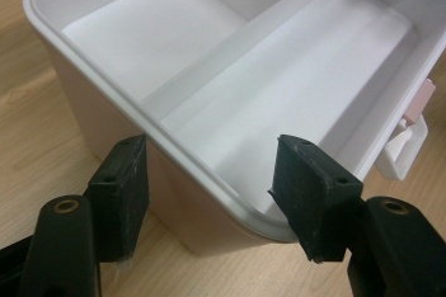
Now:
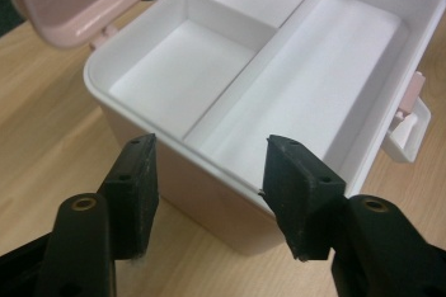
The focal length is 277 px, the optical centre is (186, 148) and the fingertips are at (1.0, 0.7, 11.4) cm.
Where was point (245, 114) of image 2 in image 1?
[226, 93]
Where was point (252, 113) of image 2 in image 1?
[234, 93]
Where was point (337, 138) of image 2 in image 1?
[327, 138]
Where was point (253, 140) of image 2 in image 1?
[230, 124]
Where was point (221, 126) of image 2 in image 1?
[194, 100]
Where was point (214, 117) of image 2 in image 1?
[188, 88]
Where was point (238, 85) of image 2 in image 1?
[223, 57]
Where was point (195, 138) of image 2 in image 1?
[157, 108]
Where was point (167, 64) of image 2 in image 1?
[142, 15]
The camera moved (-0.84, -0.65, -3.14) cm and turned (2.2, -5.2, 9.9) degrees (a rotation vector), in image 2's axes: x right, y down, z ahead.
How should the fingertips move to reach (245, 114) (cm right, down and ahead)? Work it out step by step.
Match in image 1: (226, 93)
Lens distortion: small
Without the rotation = (226, 93) rotated by (-2.2, 5.2, -9.9) degrees = (242, 95)
Disparity in y = 95 − 114 = -19 px
Pixels from centre = 95 − 148 = -53 px
Depth = (focal length × move down − pixels from centre × move ahead) / disparity = (277 × (-0.65) − (-53) × (-3.14)) / (-19) = (-180.05 − 166.42) / (-19) = -346.47 / (-19) = 18.2 cm
Right of the camera = (x − centre x) × depth / focal length = (245 − 186) × 18.2 / 277 = 3.9 cm
Down from the camera = (y − centre y) × depth / focal length = (114 − 148) × 18.2 / 277 = -2.2 cm
Offset = (right, down, depth) − fingertips = (3.9, -2.2, 18.2) − (1.0, 0.7, 11.4) = (2.9, -2.9, 6.8) cm
Between the fingers? no
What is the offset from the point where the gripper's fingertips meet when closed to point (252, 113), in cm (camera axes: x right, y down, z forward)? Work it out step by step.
Match in image 1: (234, 93)
Lens distortion: small
Without the rotation = (234, 93) rotated by (-2.2, 5.2, -9.9) degrees = (250, 93)
Disparity in y = 93 − 113 = -20 px
Pixels from centre = 93 − 148 = -55 px
Depth = (focal length × move down − pixels from centre × move ahead) / disparity = (277 × (-0.65) − (-55) × (-3.14)) / (-20) = (-180.05 − 172.7) / (-20) = -352.75 / (-20) = 17.6 cm
Right of the camera = (x − centre x) × depth / focal length = (252 − 186) × 17.6 / 277 = 4.2 cm
Down from the camera = (y − centre y) × depth / focal length = (113 − 148) × 17.6 / 277 = -2.2 cm
Offset = (right, down, depth) − fingertips = (4.2, -2.2, 17.6) − (1.0, 0.7, 11.4) = (3.2, -2.9, 6.2) cm
Between the fingers? no
